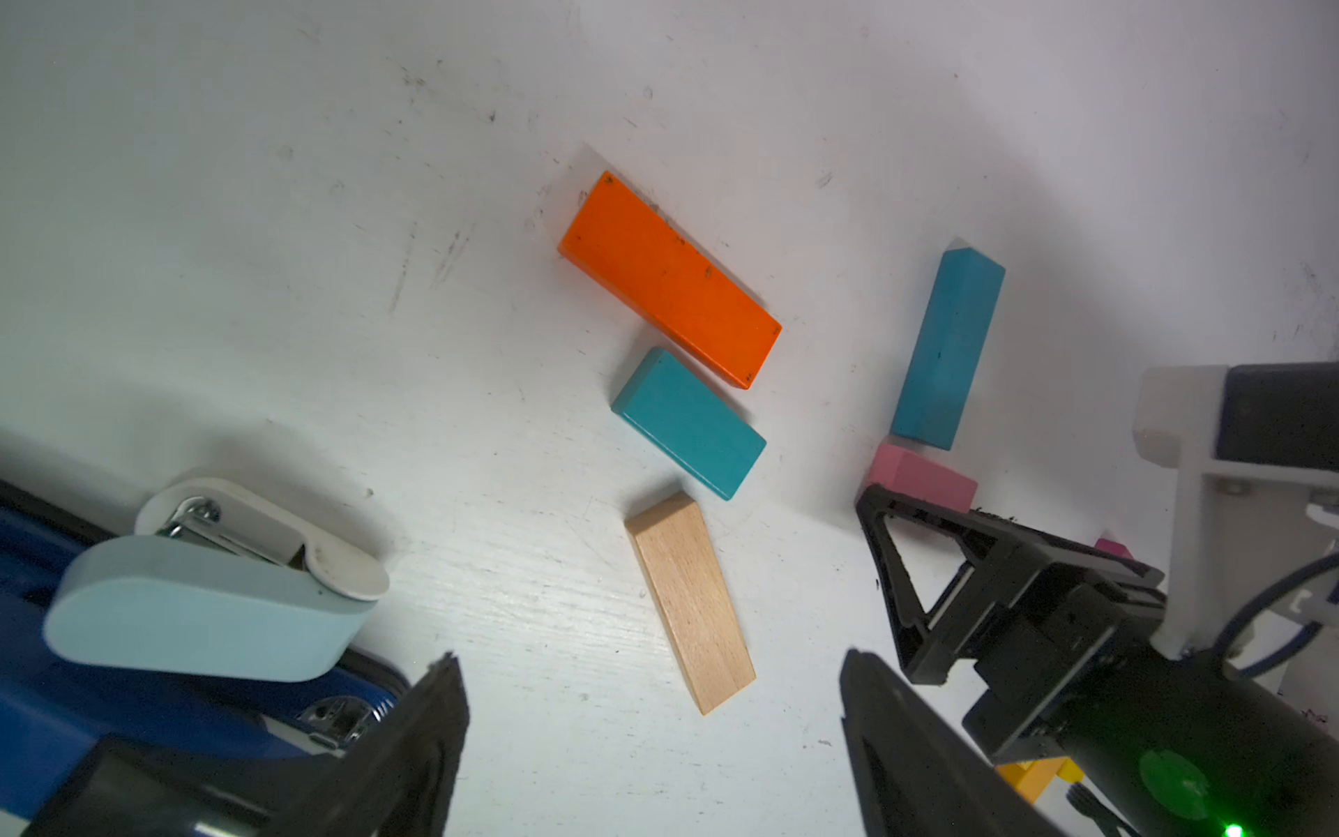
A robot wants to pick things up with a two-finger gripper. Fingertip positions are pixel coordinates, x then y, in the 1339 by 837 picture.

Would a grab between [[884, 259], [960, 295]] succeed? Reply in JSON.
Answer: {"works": false, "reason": "finger_hits_object"}

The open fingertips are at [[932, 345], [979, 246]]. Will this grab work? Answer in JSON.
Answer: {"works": false, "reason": "finger_hits_object"}

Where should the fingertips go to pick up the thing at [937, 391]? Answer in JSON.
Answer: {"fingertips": [[893, 319], [981, 375]]}

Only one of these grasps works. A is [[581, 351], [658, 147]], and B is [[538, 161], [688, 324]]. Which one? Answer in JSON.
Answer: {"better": "A", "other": "finger_hits_object"}

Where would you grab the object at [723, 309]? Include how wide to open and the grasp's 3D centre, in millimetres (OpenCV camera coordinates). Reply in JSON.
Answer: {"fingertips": [[597, 310], [665, 210]], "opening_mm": 44, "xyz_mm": [-12, -54, 177]}

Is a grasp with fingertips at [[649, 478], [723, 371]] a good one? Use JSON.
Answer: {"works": false, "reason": "blocked"}

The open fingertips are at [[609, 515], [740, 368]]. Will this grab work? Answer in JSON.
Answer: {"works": false, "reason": "blocked"}

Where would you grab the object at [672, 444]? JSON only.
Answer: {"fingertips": [[612, 347], [753, 484]]}

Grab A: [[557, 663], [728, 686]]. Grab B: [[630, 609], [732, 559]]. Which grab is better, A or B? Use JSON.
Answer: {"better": "B", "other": "slips"}

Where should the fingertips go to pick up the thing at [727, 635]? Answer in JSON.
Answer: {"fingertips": [[637, 633], [739, 570]]}

